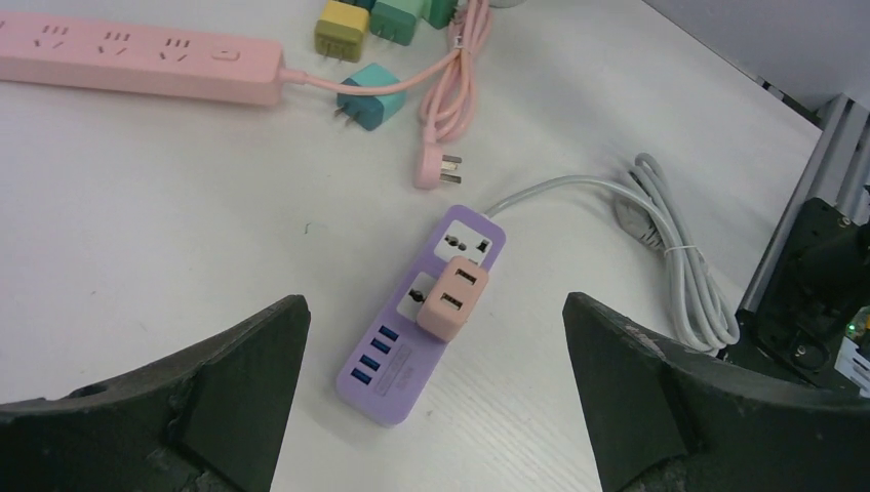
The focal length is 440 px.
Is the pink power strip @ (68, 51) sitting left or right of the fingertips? left
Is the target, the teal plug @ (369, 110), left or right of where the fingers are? left
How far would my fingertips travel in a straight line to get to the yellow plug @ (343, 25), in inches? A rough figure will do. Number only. 13
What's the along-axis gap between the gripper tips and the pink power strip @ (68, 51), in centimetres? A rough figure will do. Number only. 23
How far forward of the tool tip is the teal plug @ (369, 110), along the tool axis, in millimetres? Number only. 234
